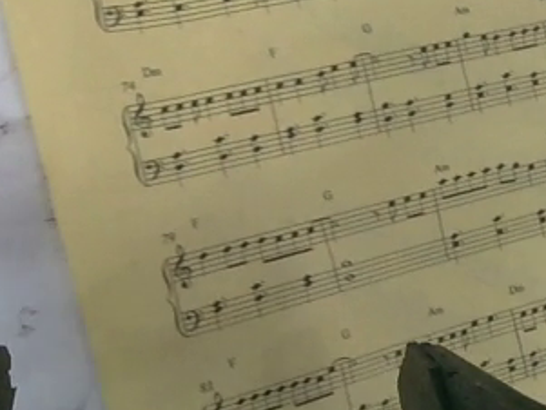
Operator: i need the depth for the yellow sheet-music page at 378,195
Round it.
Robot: Around 0.21 metres.
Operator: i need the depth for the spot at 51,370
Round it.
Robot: Around 0.18 metres.
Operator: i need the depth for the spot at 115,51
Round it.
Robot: Around 0.20 metres.
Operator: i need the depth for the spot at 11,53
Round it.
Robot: Around 0.19 metres.
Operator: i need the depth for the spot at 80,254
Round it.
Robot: Around 0.19 metres.
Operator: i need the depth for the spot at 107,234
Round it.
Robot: Around 0.19 metres.
